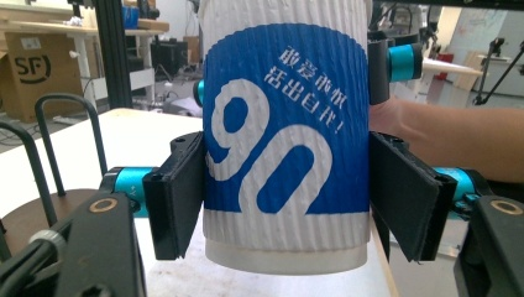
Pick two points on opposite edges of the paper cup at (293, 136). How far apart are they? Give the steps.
True size ~ 5.3 cm
Edge pixels: (205, 138), (367, 135)
Apparent size = sqrt((367 - 205)**2 + (138 - 135)**2) = 162 px
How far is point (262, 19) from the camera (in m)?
0.08
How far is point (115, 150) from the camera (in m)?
0.45
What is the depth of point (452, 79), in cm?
456.9
